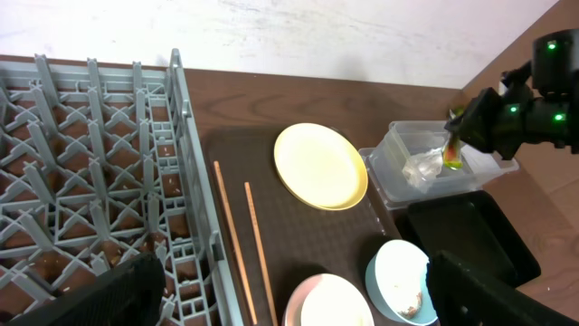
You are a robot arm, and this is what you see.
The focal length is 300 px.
How far away from the viewer does the wooden chopstick at <215, 163> sit, in cm? roughly 46.3 cm
How far away from the viewer does the plate at <320, 167> sit, in cm? roughly 54.5 cm
Ignore everything else; how wide is the plate at <320, 167>, in cm? roughly 18.5 cm
The plate at <320, 167> from the wooden chopstick at <215, 163>, distance, in cm? roughly 19.2 cm
